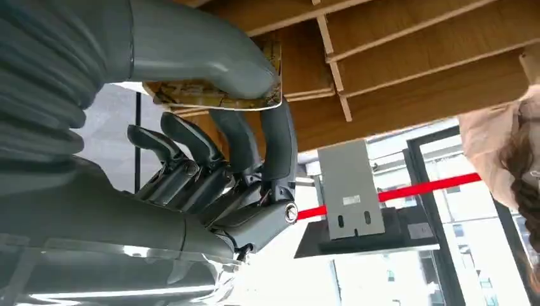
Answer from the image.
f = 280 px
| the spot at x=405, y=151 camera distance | 327 centimetres |
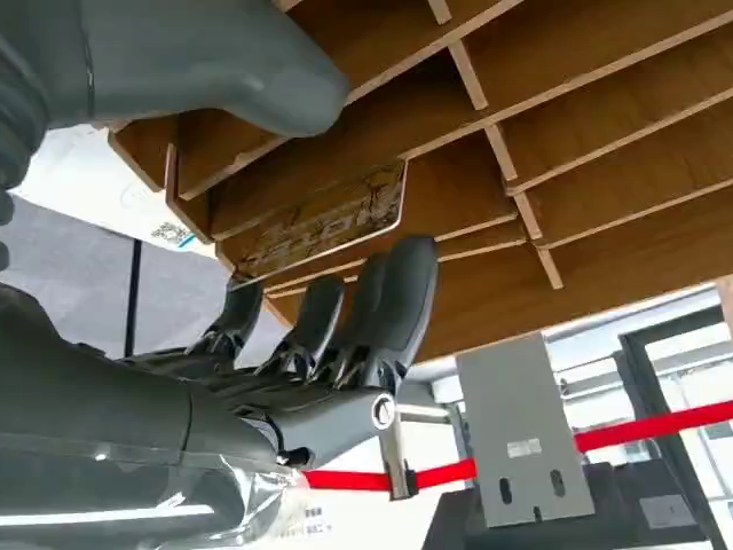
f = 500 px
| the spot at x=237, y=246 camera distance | 17 centimetres |
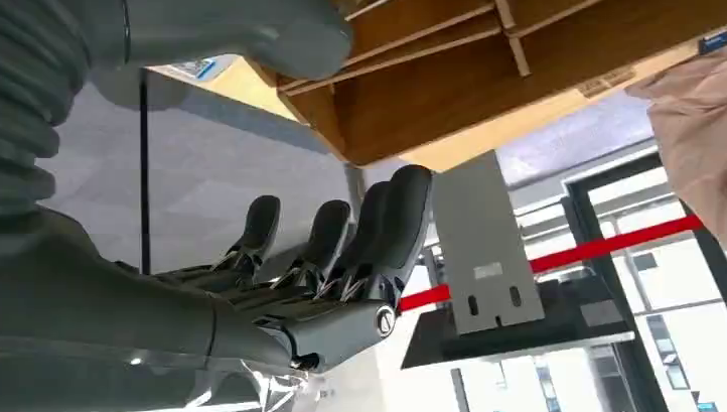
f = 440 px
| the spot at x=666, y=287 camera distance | 296 centimetres |
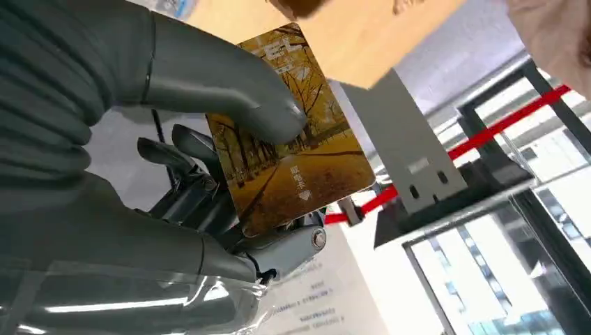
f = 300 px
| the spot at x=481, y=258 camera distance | 319 centimetres |
